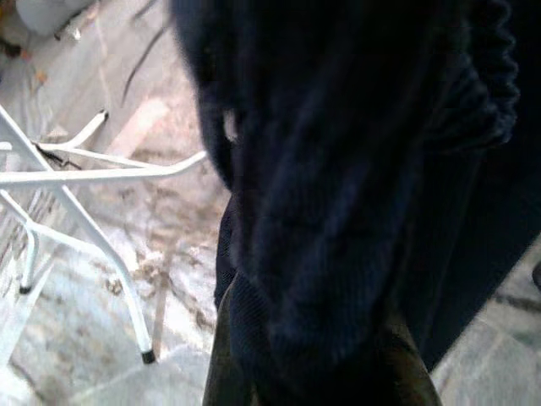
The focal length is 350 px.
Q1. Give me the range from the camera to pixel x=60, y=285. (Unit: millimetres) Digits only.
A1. 975

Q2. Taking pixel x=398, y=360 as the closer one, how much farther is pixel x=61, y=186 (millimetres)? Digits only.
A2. 535

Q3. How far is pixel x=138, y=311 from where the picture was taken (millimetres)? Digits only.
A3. 784

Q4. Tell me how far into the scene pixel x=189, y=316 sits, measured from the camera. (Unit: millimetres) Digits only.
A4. 811

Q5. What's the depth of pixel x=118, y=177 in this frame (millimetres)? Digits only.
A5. 669

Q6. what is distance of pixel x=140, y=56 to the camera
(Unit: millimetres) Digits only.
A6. 1214

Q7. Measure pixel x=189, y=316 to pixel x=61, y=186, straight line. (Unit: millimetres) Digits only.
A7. 407

